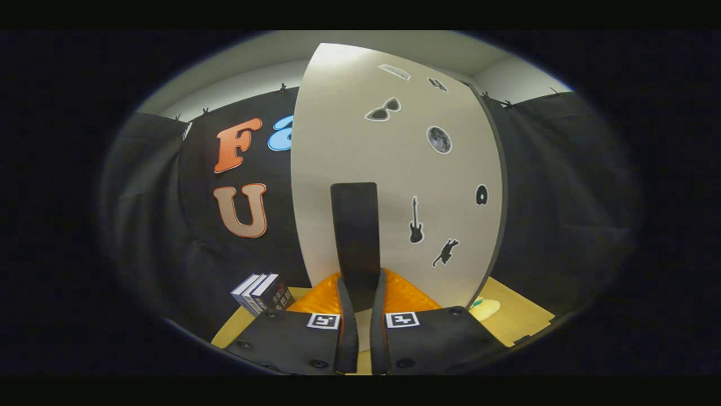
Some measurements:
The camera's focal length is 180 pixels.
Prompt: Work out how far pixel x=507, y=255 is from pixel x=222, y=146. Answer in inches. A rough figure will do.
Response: approximately 69 in

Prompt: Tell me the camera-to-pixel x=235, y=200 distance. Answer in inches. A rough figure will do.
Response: approximately 27 in

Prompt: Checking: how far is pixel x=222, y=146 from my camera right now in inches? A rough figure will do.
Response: approximately 26 in

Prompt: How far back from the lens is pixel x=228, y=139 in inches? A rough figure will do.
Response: approximately 26 in

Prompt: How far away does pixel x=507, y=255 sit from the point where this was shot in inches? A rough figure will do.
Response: approximately 34 in

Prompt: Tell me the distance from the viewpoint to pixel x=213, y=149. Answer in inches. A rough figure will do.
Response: approximately 26 in

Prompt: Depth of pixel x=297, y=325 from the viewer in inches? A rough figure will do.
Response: approximately 3 in

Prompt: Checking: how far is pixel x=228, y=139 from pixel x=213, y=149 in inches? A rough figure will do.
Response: approximately 5 in

